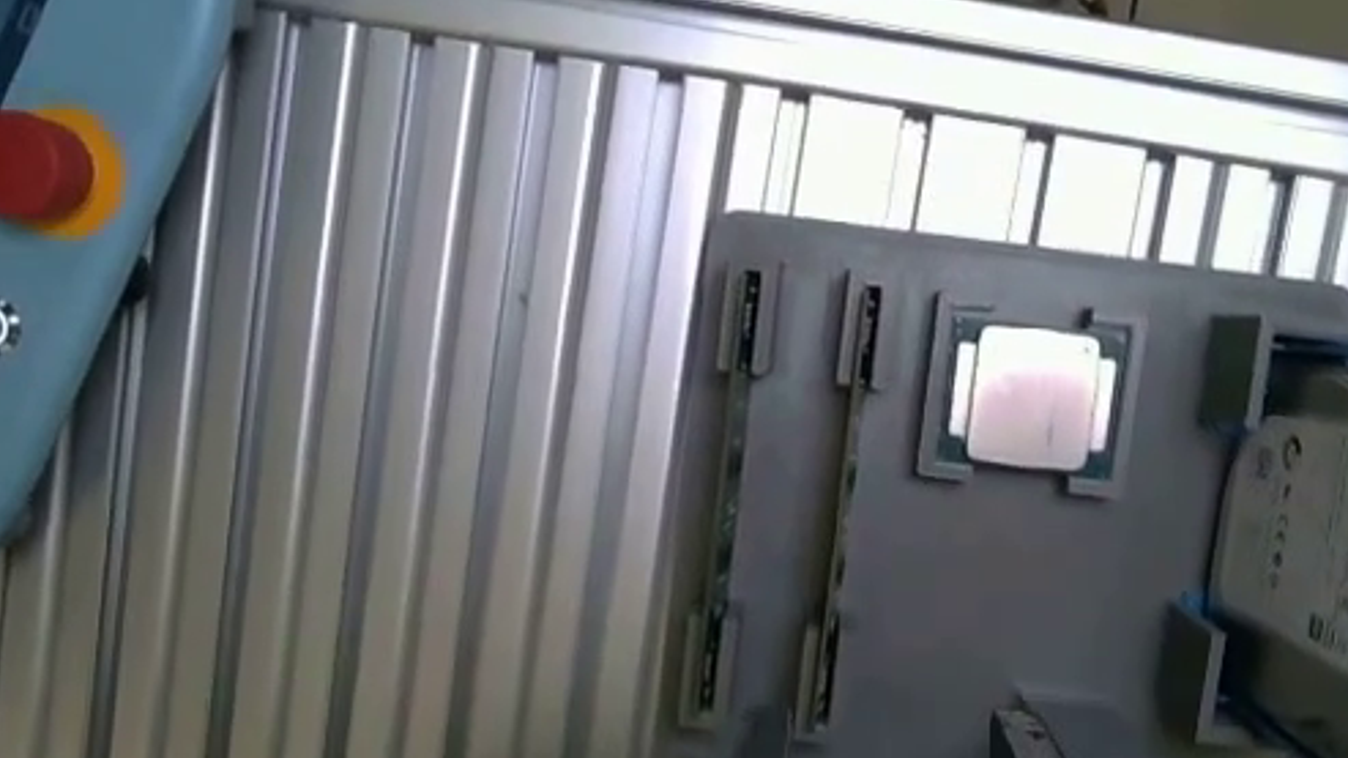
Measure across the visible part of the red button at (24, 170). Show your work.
True span ≈ 2.8 cm
Opposite edges: (24, 113), (24, 220)
Span in the image = 220 − 113 = 107 px
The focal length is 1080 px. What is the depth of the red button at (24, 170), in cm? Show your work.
Depth = focal length × true span / span in the image = 1080 × 2.8 / 107 = 28.3 cm
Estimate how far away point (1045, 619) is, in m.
0.35
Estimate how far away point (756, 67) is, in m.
0.34
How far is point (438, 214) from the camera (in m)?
0.35
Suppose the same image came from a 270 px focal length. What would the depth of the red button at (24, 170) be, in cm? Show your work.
Depth = focal length × true span / span in the image = 270 × 2.8 / 107 = 7.1 cm
